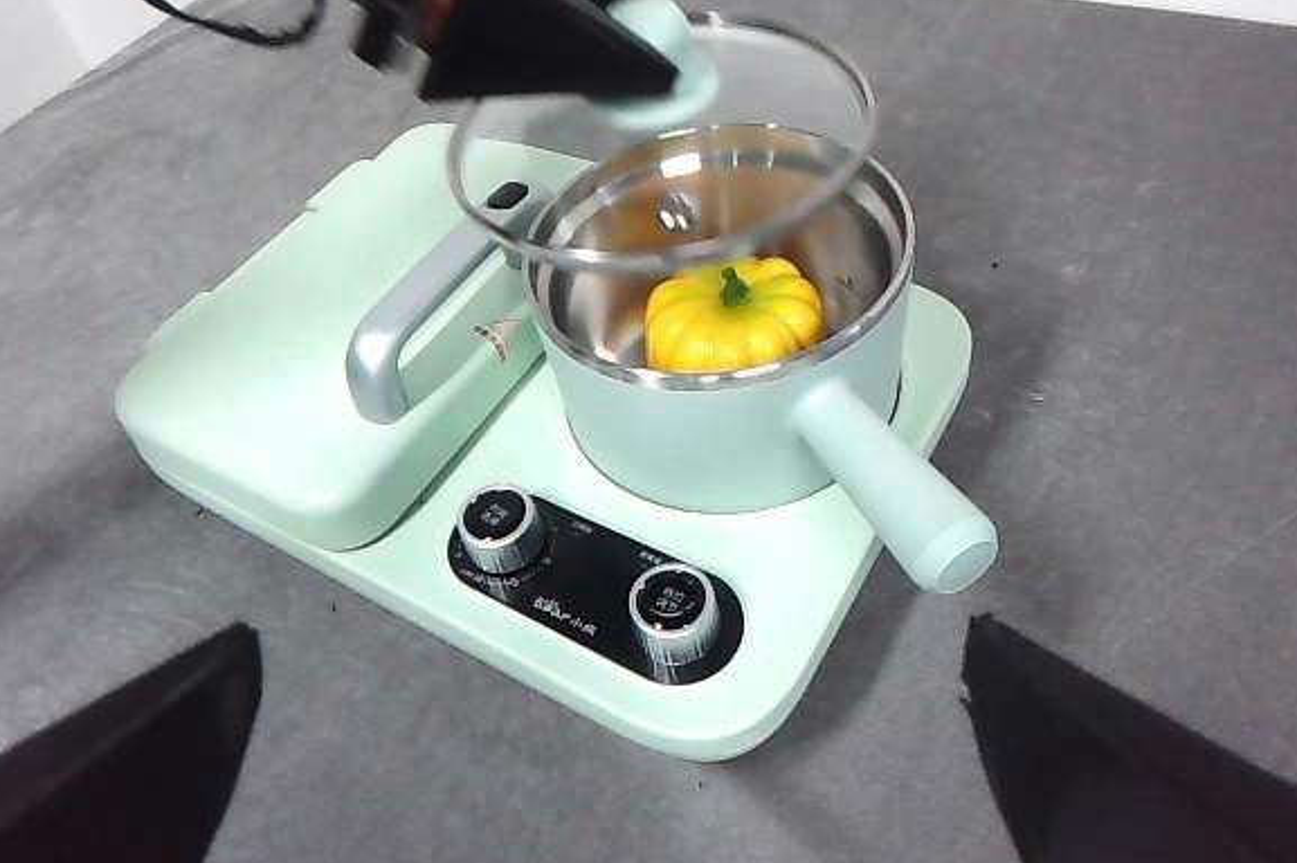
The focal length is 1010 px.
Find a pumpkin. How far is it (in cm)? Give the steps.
Position in the image: (733, 313)
Endpoints: (642, 333), (821, 299)
Size in pixels = √((821 − 642)² + (333 − 299)²) = 182 px
Physical size ≈ 7.7 cm
Distance from the camera = focal length × physical size / size in pixels = 1010 × 7.7 / 182 = 42.7 cm
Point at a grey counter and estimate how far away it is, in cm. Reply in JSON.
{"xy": [1136, 212], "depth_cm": 57.2}
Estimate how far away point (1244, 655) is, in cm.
40.3
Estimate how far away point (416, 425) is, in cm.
44.0
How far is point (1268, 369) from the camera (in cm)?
48.9
